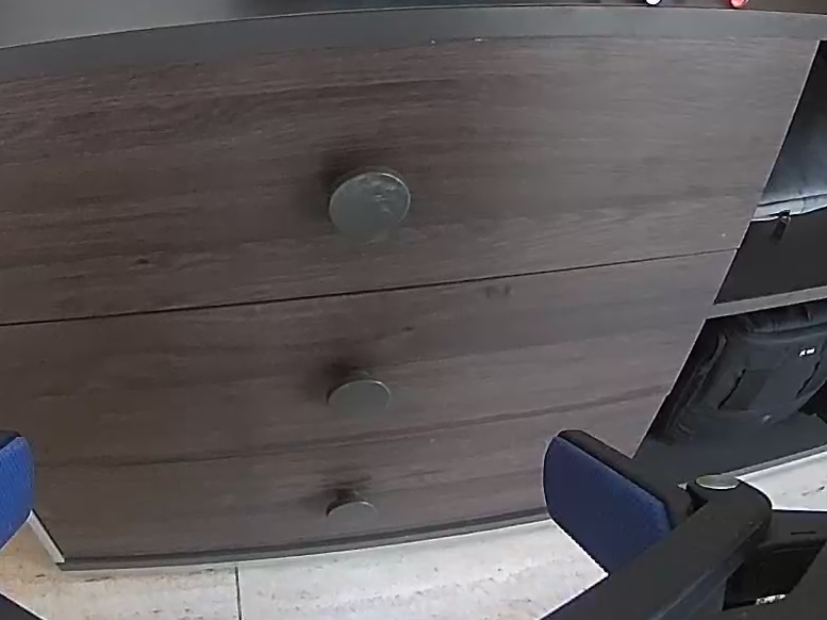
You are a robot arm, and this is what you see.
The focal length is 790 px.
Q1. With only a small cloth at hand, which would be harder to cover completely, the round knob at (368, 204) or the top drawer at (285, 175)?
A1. the top drawer

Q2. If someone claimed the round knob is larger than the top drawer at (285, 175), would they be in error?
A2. yes

